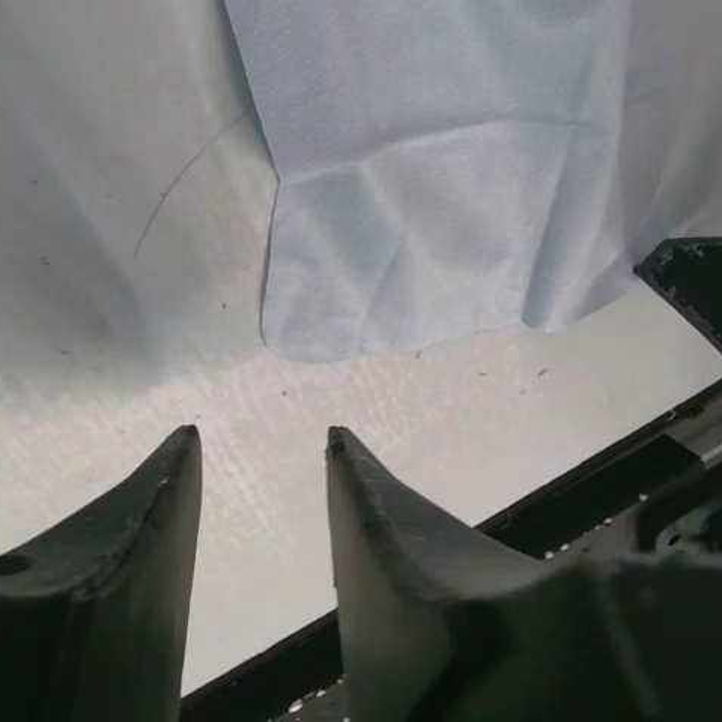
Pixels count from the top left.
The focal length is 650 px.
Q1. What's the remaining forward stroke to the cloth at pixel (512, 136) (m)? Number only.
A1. 0.066

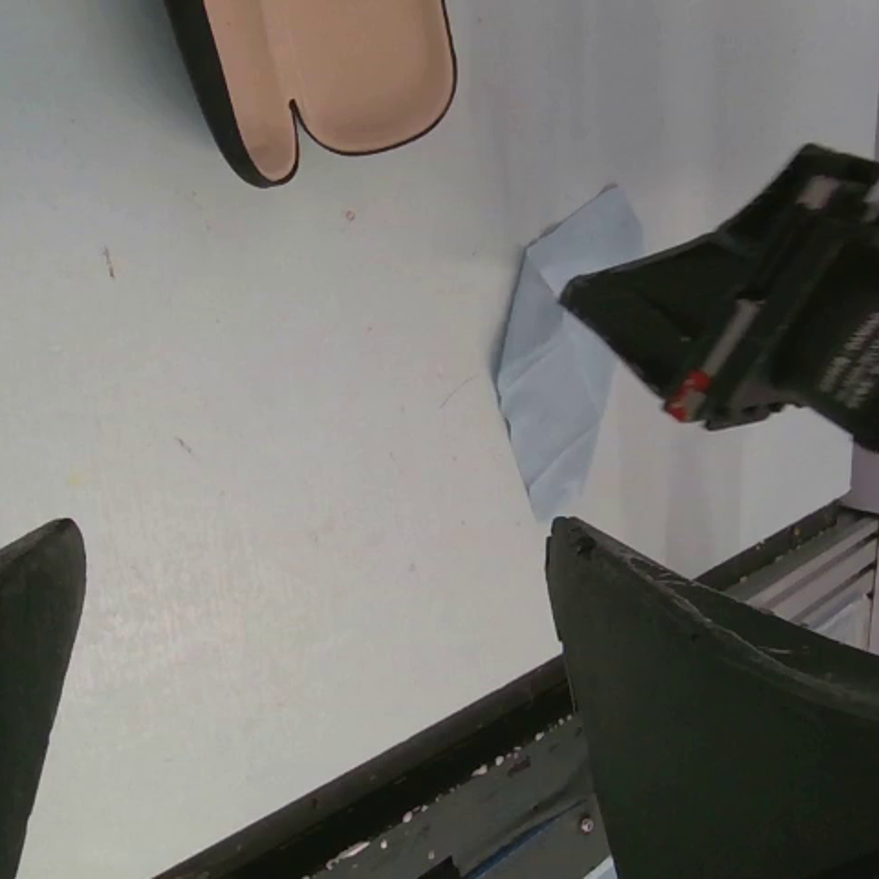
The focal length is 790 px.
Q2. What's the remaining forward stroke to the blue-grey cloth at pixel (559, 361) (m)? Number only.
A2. 0.215

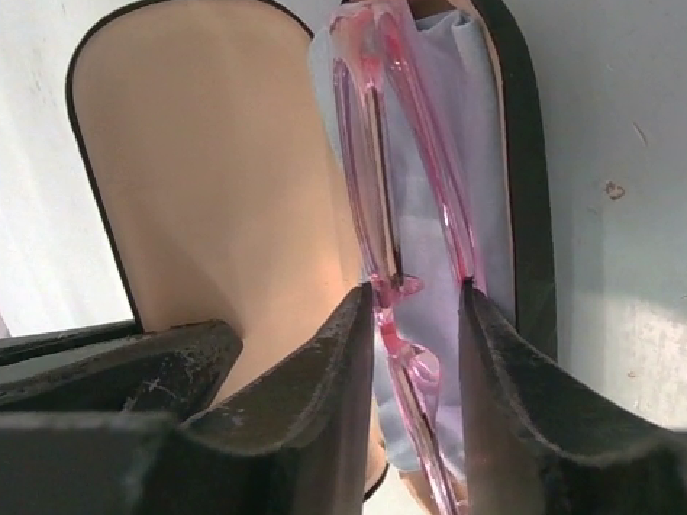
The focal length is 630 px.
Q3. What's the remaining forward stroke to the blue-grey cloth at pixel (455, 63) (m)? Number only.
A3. 0.025

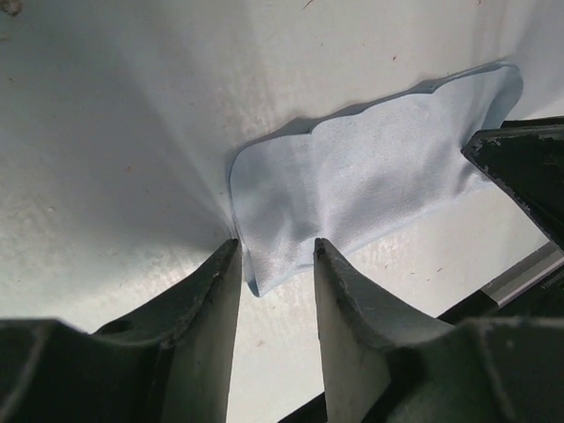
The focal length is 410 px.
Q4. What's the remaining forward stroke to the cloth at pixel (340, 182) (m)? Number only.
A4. 0.024

